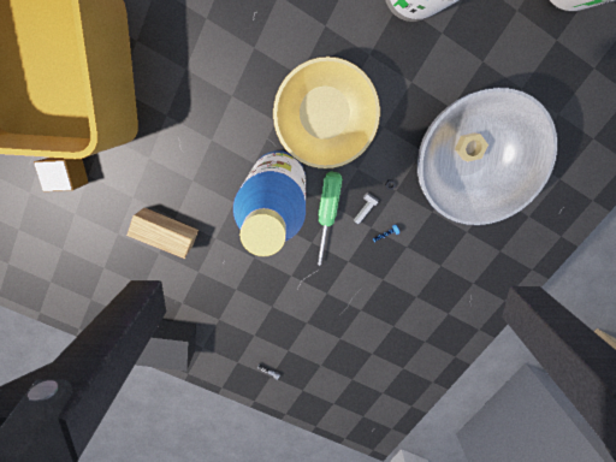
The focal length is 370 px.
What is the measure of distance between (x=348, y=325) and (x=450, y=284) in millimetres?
139

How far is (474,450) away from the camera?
1.342 meters

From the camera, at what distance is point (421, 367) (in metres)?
0.504

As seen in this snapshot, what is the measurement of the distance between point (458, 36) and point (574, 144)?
0.574 ft

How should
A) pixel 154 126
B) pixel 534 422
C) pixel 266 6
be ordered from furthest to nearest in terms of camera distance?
1. pixel 534 422
2. pixel 154 126
3. pixel 266 6

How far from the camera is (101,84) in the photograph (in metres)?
0.310

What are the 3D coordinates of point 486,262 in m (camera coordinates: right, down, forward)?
(0.218, 0.039, 0.446)

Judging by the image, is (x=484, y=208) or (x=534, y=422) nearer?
(x=484, y=208)

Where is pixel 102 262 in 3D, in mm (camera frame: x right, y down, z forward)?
(-247, 38, 441)

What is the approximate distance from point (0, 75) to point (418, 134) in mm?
425

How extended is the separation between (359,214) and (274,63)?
18.2 cm

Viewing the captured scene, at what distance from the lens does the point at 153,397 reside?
1373 millimetres

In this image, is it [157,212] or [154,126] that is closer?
[154,126]

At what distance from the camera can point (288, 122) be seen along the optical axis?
0.369 metres

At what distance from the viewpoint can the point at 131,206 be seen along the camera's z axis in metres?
0.416

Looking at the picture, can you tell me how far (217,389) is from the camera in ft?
1.688

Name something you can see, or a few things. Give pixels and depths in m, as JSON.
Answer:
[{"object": "hex key", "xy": [366, 207], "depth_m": 0.412}, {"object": "bowl", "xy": [326, 112], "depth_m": 0.377}, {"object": "bottle", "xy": [270, 201], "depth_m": 0.263}, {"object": "nut", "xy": [478, 150], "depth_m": 0.385}, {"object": "screwdriver", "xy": [329, 203], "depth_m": 0.398}, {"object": "bolt", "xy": [389, 232], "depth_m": 0.422}]

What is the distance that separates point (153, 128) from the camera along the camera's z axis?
0.385 m
